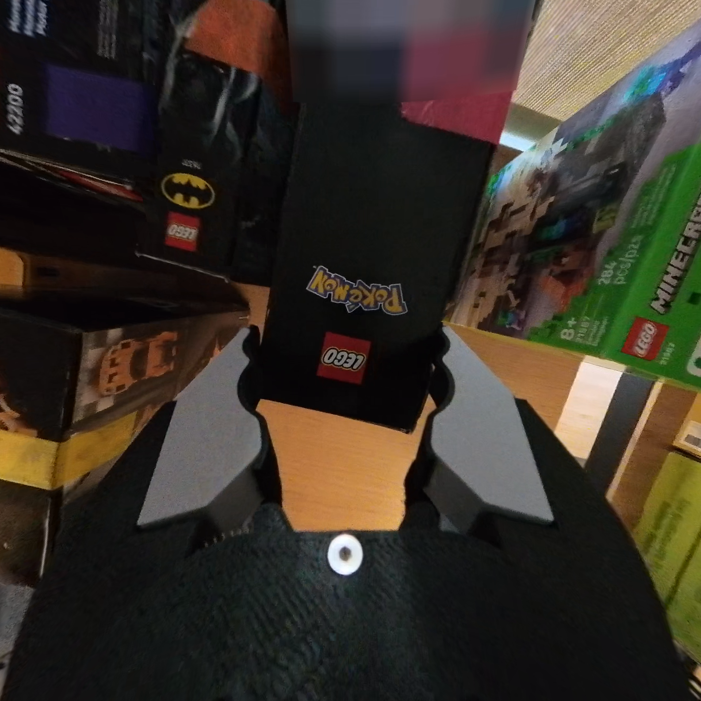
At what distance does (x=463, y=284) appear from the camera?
0.352 metres

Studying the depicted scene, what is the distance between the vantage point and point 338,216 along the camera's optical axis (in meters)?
0.112

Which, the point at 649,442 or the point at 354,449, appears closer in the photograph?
the point at 354,449

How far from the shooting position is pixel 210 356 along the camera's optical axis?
288 mm

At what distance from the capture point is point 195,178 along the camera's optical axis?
126mm

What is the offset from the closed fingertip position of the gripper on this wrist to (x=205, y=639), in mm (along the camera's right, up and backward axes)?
(-19, -54, 112)

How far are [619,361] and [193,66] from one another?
24.5 cm

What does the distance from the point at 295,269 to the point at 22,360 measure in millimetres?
132

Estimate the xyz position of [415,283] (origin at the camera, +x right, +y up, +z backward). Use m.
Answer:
(0.026, 0.027, -0.118)

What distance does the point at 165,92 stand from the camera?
0.119 meters

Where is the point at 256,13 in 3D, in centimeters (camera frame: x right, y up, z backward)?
(-3.6, 13.0, -11.3)

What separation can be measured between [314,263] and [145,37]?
0.378ft

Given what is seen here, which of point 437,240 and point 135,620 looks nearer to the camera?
point 135,620

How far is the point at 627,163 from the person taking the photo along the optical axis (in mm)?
178

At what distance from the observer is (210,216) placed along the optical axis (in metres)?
0.130

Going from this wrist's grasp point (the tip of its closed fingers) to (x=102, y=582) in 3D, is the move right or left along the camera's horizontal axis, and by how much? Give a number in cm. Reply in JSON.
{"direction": "left", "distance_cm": 4.1}

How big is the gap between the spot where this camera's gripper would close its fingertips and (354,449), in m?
0.330

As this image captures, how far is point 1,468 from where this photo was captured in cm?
13.9

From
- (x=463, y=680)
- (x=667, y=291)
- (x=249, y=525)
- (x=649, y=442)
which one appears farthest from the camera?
(x=649, y=442)

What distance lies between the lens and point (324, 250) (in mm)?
114

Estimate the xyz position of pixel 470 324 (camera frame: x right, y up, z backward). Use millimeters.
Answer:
(128, 28, -314)

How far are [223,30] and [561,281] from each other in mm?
228

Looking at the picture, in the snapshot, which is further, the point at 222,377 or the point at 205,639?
the point at 222,377

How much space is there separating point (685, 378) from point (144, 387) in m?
0.320

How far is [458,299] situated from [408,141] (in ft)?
0.887

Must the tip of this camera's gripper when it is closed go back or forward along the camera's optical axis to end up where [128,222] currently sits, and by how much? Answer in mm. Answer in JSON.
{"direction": "forward", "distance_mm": 183}

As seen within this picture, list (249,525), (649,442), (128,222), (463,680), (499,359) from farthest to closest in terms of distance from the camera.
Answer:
(649,442) → (499,359) → (128,222) → (249,525) → (463,680)
